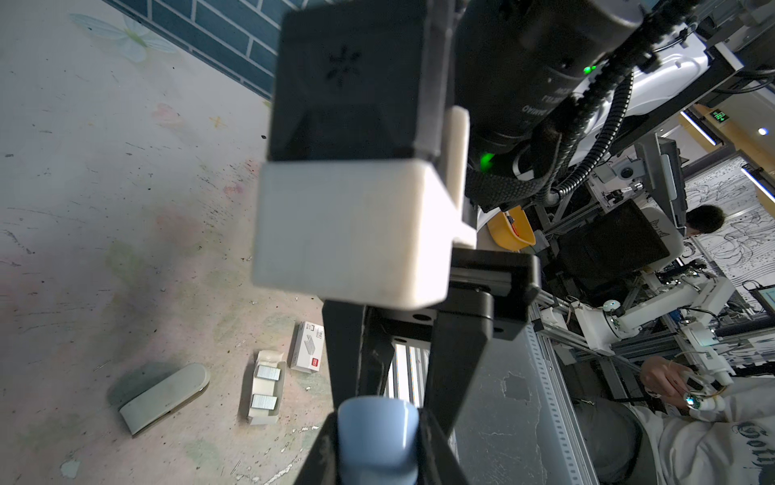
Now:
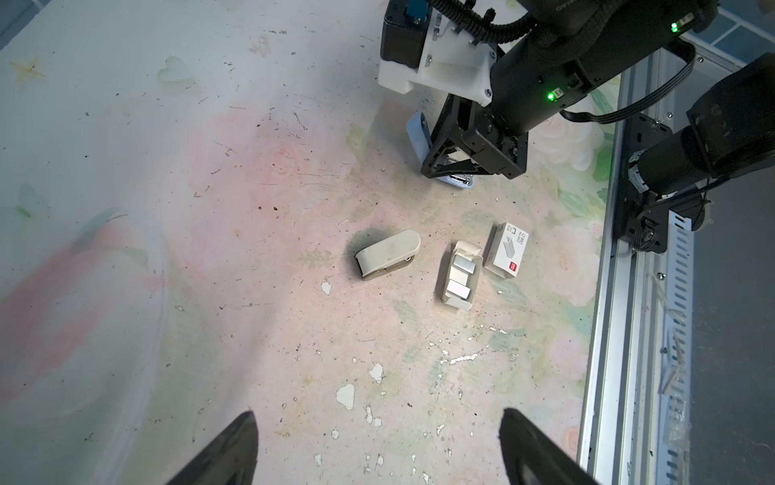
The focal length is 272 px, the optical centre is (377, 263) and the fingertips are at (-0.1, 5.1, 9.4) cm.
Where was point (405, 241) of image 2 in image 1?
[188, 378]
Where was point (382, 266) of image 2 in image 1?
[161, 413]
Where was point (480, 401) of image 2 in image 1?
out of view
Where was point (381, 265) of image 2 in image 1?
[158, 414]
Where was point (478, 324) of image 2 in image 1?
[290, 430]
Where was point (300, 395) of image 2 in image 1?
out of view
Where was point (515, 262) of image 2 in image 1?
[316, 357]
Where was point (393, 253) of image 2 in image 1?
[173, 397]
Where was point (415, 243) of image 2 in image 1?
[201, 377]
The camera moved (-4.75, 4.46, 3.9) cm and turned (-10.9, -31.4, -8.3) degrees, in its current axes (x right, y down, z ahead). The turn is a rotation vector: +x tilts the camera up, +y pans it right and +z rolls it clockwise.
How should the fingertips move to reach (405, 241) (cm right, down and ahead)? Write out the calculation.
In image 1: (188, 378)
Lens distortion: small, but non-square pixels can throw off triangulation
Depth by eye ≈ 25.7 cm
Right of the camera = (x - centre x) × depth / focal length = (405 - 377) × 25.7 / 272 = 2.6 cm
Down from the camera = (y - centre y) × depth / focal length = (241 - 263) × 25.7 / 272 = -2.1 cm
Offset = (right, down, depth) - fingertips = (2.6, -2.1, 25.7) - (-0.1, 5.1, 9.4) = (2.7, -7.2, 16.3) cm
Between the fingers? no
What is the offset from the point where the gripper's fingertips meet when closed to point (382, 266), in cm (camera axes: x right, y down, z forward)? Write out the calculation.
In image 1: (161, 413)
Lens distortion: small, but non-square pixels can throw off triangulation
Depth by eye ≈ 26.2 cm
Right of the camera = (x - centre x) × depth / focal length = (382 - 377) × 26.2 / 272 = 0.5 cm
Down from the camera = (y - centre y) × depth / focal length = (266 - 263) × 26.2 / 272 = 0.3 cm
Offset = (right, down, depth) - fingertips = (0.5, 0.3, 26.2) - (-0.1, 5.1, 9.4) = (0.6, -4.8, 16.8) cm
Between the fingers? no
